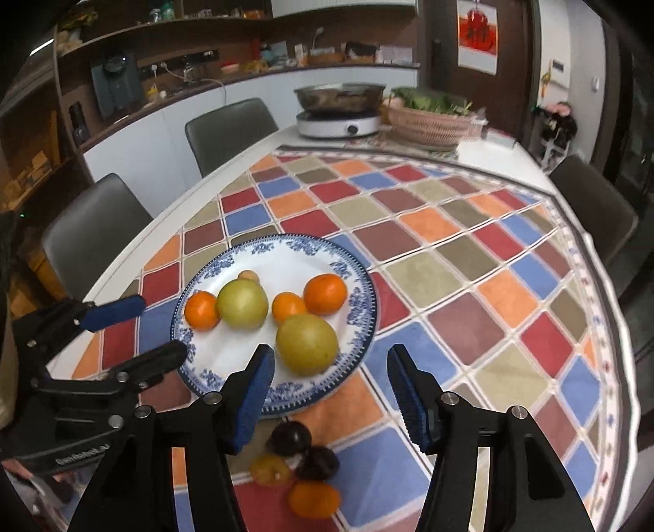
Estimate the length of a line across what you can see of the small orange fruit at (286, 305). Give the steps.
Actual span ≈ 2.9 cm
Edge pixels: (272, 312), (302, 299)
Span in pixels = √((302 - 272)² + (312 - 299)²) = 33 px
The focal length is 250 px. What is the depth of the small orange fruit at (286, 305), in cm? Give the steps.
Depth = focal length × actual span / span in pixels = 250 × 2.9 / 33 = 22.0 cm
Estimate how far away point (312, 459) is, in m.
0.14
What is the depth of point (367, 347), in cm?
20.2
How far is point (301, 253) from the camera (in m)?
0.29
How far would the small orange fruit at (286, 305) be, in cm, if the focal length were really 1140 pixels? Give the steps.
Depth = focal length × actual span / span in pixels = 1140 × 2.9 / 33 = 100.2 cm
